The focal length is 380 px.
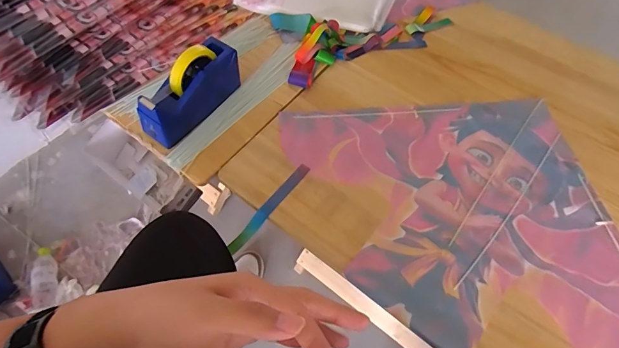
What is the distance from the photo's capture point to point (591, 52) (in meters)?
0.884

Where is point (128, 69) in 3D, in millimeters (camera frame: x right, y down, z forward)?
(-367, -211, 730)

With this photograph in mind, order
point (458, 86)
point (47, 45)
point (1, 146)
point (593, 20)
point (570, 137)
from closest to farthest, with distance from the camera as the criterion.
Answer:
point (47, 45) → point (570, 137) → point (458, 86) → point (1, 146) → point (593, 20)

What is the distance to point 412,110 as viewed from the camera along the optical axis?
758 mm

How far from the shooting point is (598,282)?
0.619 metres

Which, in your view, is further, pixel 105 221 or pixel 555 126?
pixel 105 221

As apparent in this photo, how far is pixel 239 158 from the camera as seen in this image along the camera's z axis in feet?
2.212

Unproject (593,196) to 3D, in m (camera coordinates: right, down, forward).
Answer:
(0.470, 0.036, 0.697)

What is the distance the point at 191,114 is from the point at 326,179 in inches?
10.45

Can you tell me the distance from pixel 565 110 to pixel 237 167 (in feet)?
2.082

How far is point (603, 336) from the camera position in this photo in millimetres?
580

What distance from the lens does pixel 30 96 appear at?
637 millimetres

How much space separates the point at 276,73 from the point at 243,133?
162 millimetres

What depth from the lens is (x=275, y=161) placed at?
0.674m

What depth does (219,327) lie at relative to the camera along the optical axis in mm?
238

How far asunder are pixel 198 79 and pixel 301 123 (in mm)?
207

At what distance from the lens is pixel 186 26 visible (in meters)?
0.795

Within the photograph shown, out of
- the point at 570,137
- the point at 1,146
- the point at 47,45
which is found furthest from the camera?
the point at 1,146

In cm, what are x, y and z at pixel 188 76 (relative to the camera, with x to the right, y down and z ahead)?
(-21.1, -16.9, 63.8)

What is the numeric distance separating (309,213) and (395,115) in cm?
26.9

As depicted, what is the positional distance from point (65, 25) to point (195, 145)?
0.329 meters

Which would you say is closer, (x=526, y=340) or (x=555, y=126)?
(x=526, y=340)

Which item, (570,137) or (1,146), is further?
(1,146)
